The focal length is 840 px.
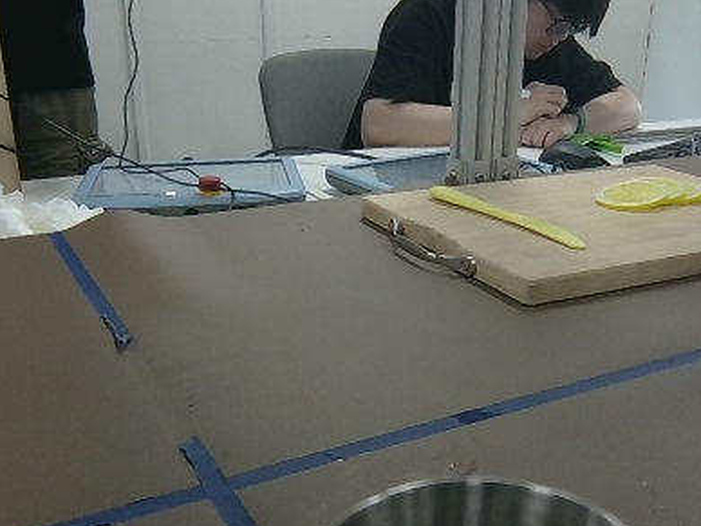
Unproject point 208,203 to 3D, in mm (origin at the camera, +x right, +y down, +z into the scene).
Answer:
(-178, -74, 1073)

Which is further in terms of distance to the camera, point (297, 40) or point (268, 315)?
point (297, 40)

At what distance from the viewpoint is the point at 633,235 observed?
597 mm

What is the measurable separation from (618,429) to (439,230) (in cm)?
26.4

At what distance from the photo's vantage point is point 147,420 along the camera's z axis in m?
0.39

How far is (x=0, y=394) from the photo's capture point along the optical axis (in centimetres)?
41.1

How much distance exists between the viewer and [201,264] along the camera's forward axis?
600 millimetres

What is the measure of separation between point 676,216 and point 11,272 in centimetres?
49.3

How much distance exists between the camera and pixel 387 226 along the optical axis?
0.67 metres

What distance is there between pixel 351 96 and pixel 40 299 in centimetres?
158.4

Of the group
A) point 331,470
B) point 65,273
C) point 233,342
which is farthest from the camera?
point 65,273

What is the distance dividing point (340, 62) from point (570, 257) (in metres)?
1.57

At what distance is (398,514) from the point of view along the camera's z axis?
251 mm

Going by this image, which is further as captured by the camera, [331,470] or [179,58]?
[179,58]

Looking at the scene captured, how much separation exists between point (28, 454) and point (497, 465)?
198mm

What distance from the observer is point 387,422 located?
0.38m

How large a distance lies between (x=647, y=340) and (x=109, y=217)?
0.43 meters

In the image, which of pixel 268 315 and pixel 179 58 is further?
pixel 179 58

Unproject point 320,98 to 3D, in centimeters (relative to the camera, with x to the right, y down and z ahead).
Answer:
(-6.8, -38.2, 198.9)

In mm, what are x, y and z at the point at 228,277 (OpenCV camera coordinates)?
(-82, 10, 570)

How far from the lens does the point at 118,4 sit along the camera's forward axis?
2.46 m

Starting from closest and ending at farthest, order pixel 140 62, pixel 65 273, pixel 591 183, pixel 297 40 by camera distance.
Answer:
pixel 65 273
pixel 591 183
pixel 140 62
pixel 297 40

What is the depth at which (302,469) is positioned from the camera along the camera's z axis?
34.5 cm
